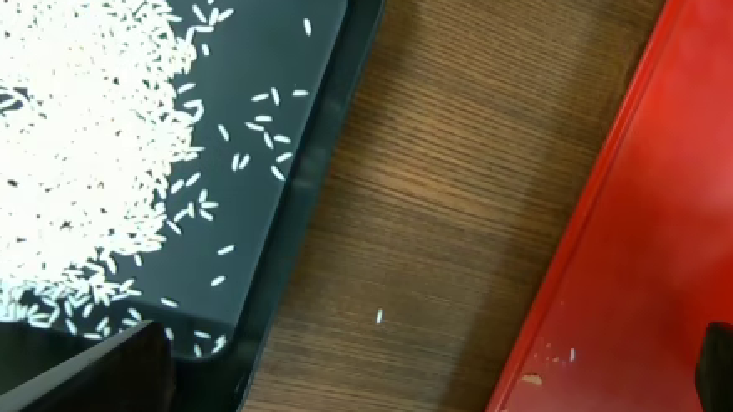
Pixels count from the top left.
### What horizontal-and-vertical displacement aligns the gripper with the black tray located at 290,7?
Left by 0.054 meters and up by 0.035 meters.

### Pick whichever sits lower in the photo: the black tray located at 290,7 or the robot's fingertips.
The robot's fingertips.

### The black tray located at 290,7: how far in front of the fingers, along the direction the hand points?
Approx. 0.130 meters.

